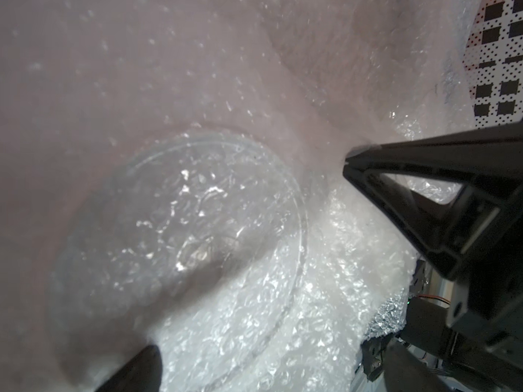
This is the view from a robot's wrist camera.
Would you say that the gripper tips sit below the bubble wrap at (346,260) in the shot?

Yes

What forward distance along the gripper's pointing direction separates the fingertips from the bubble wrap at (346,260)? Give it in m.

About 0.09 meters

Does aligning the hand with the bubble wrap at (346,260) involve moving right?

Yes

